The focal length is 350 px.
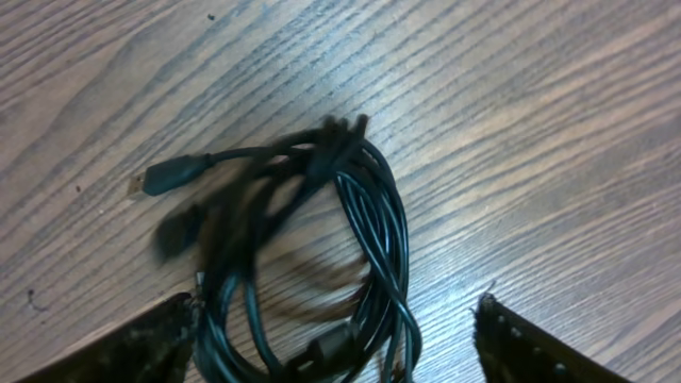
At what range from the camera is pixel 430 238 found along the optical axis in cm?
19.6

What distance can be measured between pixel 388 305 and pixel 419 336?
0.101 feet

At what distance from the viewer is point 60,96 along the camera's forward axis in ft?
0.56

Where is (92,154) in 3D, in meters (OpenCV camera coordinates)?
(-0.129, -0.019, 0.176)

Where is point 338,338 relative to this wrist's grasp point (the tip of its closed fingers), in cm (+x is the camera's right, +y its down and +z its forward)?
(-0.1, 5.1, 10.2)

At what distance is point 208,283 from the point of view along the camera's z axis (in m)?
0.19

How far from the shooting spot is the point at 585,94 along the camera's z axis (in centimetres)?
18.8

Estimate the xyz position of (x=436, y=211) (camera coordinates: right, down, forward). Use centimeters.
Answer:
(5.3, 1.1, 19.4)

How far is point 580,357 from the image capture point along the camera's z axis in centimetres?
6.3

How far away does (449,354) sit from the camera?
8.27 inches

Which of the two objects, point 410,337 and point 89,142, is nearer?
point 89,142

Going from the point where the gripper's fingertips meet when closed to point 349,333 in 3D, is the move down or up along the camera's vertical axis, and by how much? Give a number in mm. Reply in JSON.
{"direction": "down", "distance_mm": 47}

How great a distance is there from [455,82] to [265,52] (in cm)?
10.0

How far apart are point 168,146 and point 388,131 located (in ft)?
0.38

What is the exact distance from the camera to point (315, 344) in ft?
0.66

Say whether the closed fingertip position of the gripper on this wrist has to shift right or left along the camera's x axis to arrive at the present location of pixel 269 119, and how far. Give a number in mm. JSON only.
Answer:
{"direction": "left", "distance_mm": 36}

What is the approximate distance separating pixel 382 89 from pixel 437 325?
0.14 metres

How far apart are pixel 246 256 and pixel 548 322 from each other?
0.19 meters

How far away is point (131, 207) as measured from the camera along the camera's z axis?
0.18 m

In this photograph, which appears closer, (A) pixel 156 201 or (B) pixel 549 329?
(A) pixel 156 201

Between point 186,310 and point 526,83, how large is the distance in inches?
7.53

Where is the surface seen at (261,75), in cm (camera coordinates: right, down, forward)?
(-4.1, -5.9, 17.5)

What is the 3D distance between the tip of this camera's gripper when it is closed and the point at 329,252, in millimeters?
99

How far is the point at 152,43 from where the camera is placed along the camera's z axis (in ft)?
0.56
